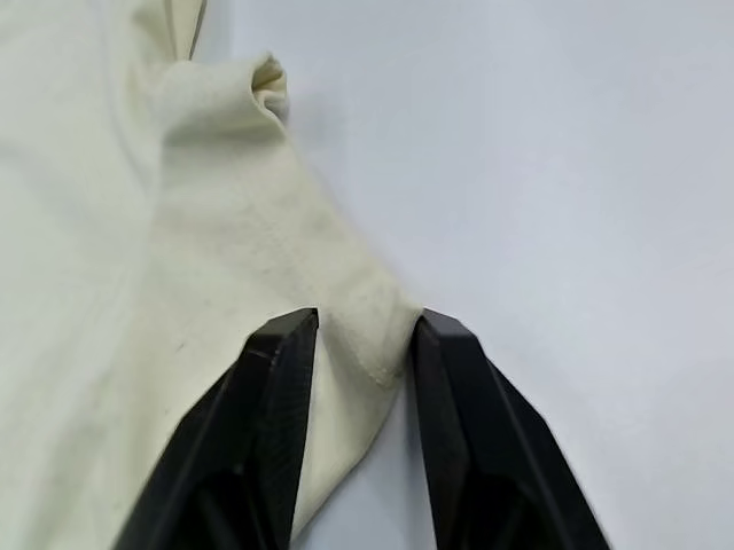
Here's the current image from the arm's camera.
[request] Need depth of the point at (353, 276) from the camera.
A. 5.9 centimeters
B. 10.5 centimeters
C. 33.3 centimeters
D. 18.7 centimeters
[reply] B. 10.5 centimeters
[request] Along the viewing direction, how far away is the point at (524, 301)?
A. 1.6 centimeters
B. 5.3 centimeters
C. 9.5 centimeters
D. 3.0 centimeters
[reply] C. 9.5 centimeters
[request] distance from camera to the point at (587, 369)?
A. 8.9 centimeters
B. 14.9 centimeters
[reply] A. 8.9 centimeters
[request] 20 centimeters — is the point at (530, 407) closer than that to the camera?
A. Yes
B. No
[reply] A. Yes
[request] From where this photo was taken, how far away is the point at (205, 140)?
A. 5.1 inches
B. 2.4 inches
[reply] A. 5.1 inches
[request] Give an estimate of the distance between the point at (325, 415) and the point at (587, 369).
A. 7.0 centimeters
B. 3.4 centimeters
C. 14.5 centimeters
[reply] A. 7.0 centimeters
